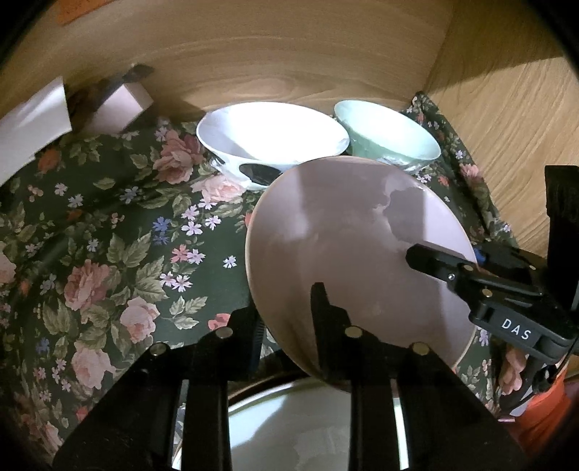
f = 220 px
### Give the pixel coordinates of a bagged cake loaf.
I don't see any bagged cake loaf in this image.

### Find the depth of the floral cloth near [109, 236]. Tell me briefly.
I'd estimate 15.4 cm.

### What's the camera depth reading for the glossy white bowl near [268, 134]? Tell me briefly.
It's about 23.8 cm away.

